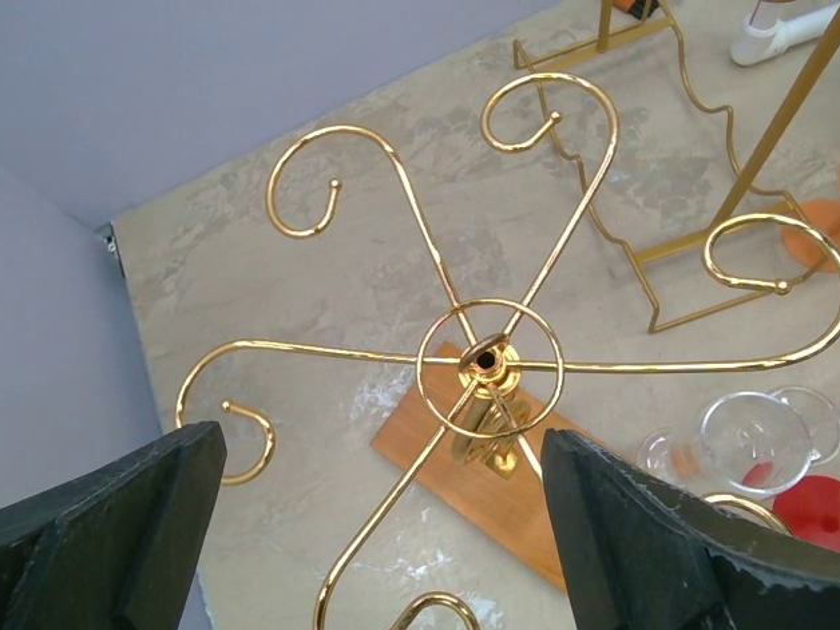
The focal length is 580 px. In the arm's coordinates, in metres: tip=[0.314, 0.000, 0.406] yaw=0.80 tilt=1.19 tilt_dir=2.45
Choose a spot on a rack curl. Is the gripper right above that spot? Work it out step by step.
Rack curl: at (488, 367)
Going straight down, the gripper lands at: (480, 496)
Offset right in the picture ≈ 0.026 m
Offset up in the picture ≈ 0.032 m
Picture right, in the arm's axes = (cos(yaw), sin(yaw)) = (cos(0.80), sin(0.80)) = (0.697, 0.717)
Picture up, in the arm's axes = (-sin(yaw), cos(yaw)) = (-0.717, 0.697)
Move = offset right × picture right + offset up × picture up = 0.026 × (0.697, 0.717) + 0.032 × (-0.717, 0.697) = (-0.005, 0.041) m
New position = tip + move = (0.314, 0.000) + (-0.005, 0.041) = (0.309, 0.041) m
Length of the move = √((-0.005)² + 0.041²) = 0.041 m
Lined up (within 0.02 m)? 0.041 ≥ 0.02, so no
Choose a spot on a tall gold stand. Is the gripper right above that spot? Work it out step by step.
Tall gold stand: at (831, 39)
Going straight down, the gripper lands at: (480, 496)
Offset right in the picture ≈ 0.210 m
Offset up in the picture ≈ 0.213 m
Picture right, in the arm's axes = (cos(yaw), sin(yaw)) = (cos(0.80), sin(0.80)) = (0.697, 0.717)
Picture up, in the arm's axes = (-sin(yaw), cos(yaw)) = (-0.717, 0.697)
Move = offset right × picture right + offset up × picture up = 0.210 × (0.697, 0.717) + 0.213 × (-0.717, 0.697) = (-0.006, 0.299) m
New position = tip + move = (0.314, 0.000) + (-0.006, 0.299) = (0.308, 0.299) m
Length of the move = √((-0.006)² + 0.299²) = 0.299 m
Lined up (within 0.02 m)? 0.299 ≥ 0.02, so no
